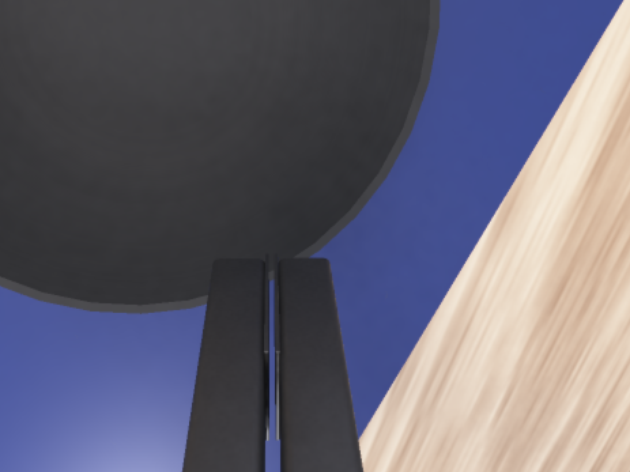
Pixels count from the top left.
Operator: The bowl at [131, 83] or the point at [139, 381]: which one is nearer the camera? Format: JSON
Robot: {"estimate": "bowl at [131, 83]"}
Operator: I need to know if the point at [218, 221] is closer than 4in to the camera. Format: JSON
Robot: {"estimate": false}
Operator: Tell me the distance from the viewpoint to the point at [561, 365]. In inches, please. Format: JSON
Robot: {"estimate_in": 10.5}
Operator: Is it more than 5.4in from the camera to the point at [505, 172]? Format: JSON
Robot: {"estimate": true}
